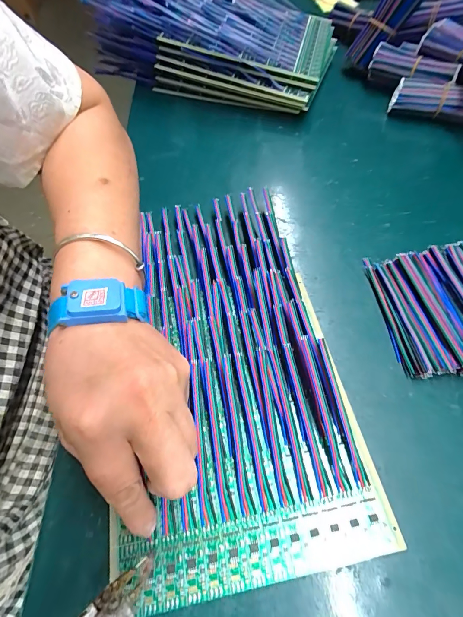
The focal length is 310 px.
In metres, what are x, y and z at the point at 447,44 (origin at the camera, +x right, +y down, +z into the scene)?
(0.269, -0.331, 0.383)

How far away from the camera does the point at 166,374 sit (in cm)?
16.8

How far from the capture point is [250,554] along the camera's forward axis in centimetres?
18.4

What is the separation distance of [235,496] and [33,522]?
0.514ft

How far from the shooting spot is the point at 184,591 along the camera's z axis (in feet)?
0.581

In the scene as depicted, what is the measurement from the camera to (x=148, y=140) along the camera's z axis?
37.8cm

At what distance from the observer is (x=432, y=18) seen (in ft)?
1.346

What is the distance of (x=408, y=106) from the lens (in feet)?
1.281

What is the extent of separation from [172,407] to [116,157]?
20.6cm

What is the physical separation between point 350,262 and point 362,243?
0.086 feet

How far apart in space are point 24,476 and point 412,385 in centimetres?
28.6

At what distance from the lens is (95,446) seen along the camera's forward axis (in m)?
0.144

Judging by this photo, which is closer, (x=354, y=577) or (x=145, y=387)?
(x=145, y=387)

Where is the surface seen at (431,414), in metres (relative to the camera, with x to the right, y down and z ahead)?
(0.138, 0.073, 0.221)

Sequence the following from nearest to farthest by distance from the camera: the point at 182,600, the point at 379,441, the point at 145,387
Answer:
the point at 145,387 → the point at 182,600 → the point at 379,441

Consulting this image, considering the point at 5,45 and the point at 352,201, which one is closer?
the point at 5,45

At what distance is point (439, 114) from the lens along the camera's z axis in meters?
0.384

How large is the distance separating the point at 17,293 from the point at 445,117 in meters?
0.504

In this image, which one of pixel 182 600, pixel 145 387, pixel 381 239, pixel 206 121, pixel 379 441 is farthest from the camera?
pixel 206 121

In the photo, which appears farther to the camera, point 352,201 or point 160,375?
point 352,201

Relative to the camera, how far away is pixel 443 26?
1.262 ft

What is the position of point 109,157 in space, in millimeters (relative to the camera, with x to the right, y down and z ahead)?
(-98, -122, 249)

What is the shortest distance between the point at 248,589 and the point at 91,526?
96mm
